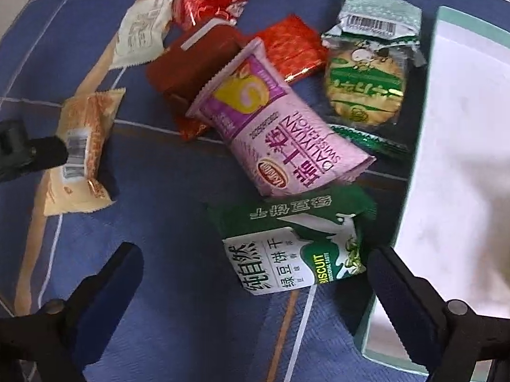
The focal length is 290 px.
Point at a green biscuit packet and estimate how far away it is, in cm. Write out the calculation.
Location: (296, 242)
Endpoints: (226, 252), (357, 230)
Size in the image = √((357 - 226)² + (252 - 230)²) = 133 px
Physical size ≈ 6.1 cm
Depth = focal length × physical size / size in the image = 290 × 6.1 / 133 = 13.3 cm
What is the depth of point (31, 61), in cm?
30.9
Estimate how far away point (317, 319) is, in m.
0.145
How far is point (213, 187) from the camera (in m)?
0.186
